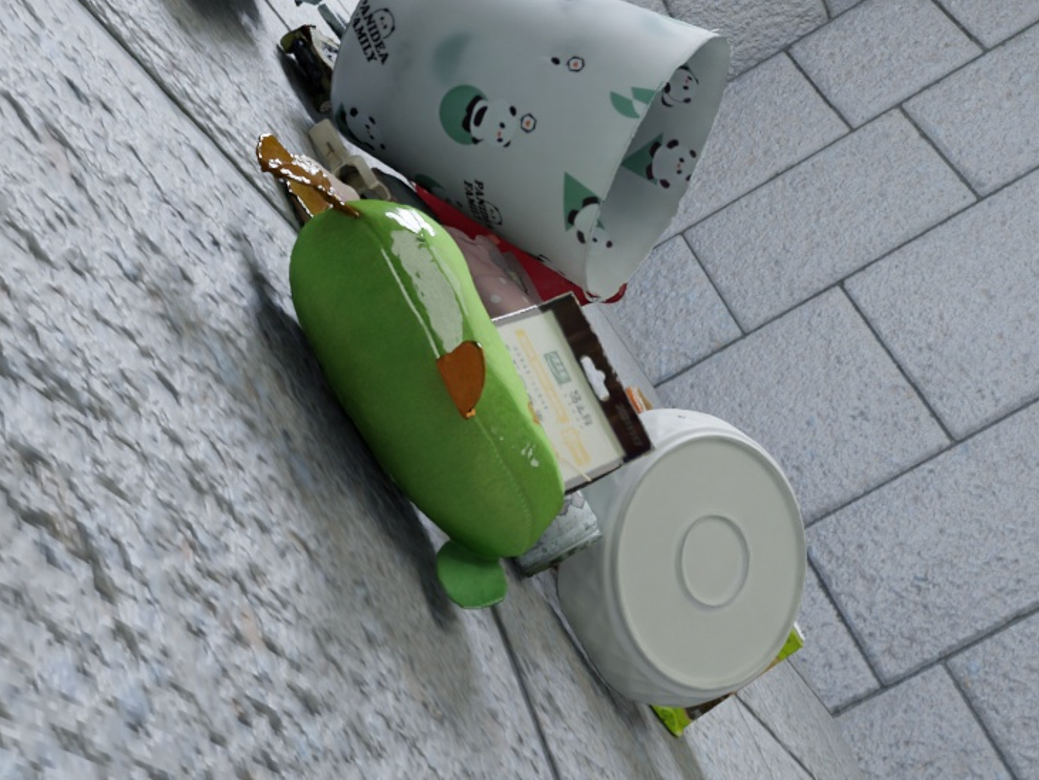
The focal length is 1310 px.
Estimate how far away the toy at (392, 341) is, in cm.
64.6
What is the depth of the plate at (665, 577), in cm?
89.4
